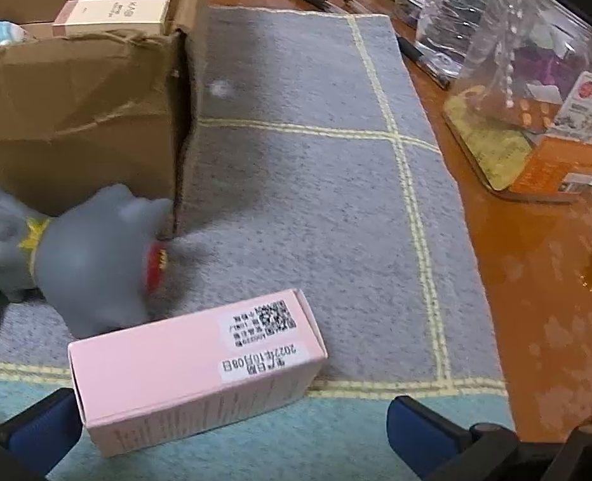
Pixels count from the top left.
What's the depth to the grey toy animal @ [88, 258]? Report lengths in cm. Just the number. 15.6
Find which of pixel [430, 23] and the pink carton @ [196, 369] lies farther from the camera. pixel [430, 23]
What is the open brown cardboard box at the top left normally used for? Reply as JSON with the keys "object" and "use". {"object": "cardboard box", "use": "storing or carrying items"}
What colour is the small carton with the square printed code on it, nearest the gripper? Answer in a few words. Pale pink
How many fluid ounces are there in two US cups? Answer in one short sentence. Two US cups hold 16 fluid ounces.
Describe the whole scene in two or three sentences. A pink carton and a grey toy-like figure lie on a grey and teal cloth with yellow lines, beside an open cardboard box. Clear plastic containers stand on the brown tabletop at the upper right. Dark gripper fingers show along the bottom edge.
